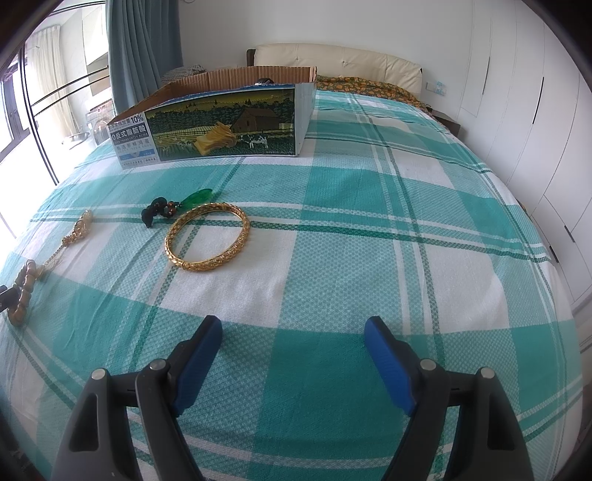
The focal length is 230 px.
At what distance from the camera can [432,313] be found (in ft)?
0.40

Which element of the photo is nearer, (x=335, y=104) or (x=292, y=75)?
(x=292, y=75)

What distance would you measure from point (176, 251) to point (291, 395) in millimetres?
127

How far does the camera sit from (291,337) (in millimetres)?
116

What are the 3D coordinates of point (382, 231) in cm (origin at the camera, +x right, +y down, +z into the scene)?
(7.1, -1.9, 16.6)

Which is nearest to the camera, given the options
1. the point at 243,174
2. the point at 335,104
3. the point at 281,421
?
the point at 281,421

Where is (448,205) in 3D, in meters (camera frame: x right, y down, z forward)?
(0.162, -0.052, 0.191)

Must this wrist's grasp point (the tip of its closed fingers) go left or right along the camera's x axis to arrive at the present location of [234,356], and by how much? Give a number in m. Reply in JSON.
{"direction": "left", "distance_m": 0.032}

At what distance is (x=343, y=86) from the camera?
153.1 centimetres

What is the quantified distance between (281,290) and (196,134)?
0.695 feet

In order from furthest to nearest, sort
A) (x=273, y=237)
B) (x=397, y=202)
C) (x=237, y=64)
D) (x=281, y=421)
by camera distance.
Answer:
(x=237, y=64) > (x=397, y=202) > (x=273, y=237) > (x=281, y=421)

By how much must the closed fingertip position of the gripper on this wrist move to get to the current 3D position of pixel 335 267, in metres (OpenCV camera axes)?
(0.027, -0.029, 0.016)

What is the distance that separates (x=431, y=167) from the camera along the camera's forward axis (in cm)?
24.0

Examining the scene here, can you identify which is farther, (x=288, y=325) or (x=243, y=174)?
(x=243, y=174)

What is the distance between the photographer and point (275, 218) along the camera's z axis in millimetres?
175

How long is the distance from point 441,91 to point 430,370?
2.90 meters

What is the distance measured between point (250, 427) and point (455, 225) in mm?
224

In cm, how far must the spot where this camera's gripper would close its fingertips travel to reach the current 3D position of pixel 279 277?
2.8

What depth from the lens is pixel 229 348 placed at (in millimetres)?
112

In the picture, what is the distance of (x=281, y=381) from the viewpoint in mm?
101

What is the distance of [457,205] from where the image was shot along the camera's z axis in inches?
7.53

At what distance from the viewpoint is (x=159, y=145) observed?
0.23 meters

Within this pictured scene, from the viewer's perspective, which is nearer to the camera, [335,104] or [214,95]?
[214,95]

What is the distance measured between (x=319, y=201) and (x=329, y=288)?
8.5cm

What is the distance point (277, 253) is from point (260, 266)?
0.01 m

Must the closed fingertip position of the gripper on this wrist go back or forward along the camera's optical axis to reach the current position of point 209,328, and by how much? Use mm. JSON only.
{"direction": "back", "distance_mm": 30}

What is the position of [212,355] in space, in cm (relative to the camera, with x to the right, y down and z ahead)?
(-3.8, 4.8, 9.7)
